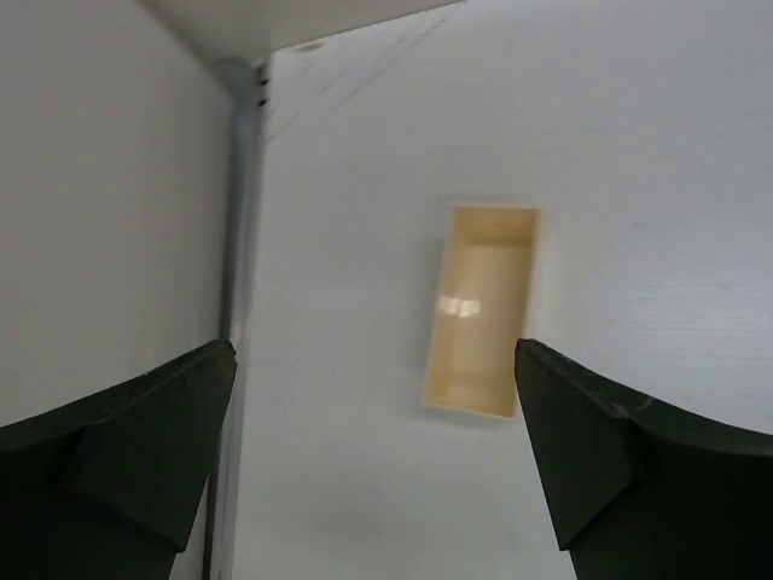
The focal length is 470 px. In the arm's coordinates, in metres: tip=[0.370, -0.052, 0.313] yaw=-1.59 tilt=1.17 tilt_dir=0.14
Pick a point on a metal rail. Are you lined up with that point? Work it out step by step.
Metal rail: pixel (243, 242)
Going straight down, the gripper lands at: (498, 394)
Offset right in the image ≈ -0.284 m
Offset up in the image ≈ 0.182 m
Image right, in the arm's axes = (cos(yaw), sin(yaw)) = (cos(-1.59), sin(-1.59)) = (-0.019, -1.000)
Image up, in the arm's axes = (-sin(yaw), cos(yaw)) = (1.000, -0.019)
Move = offset right · image right + offset up · image up = -0.284 · (-0.019, -1.000) + 0.182 · (1.000, -0.019) = (0.187, 0.281) m
Goal = tip + move = (0.370, -0.052) + (0.187, 0.281) = (0.557, 0.229) m
Distance to move = √(0.187² + 0.281²) = 0.338 m
Lined up (within 0.02 m)? 0.338 ≥ 0.02, so no
